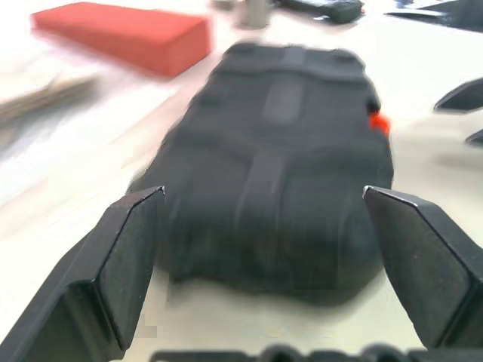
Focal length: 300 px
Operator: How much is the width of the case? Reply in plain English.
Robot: Something like 5.4 inches.
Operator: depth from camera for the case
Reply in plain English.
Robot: The depth is 5.8 inches.
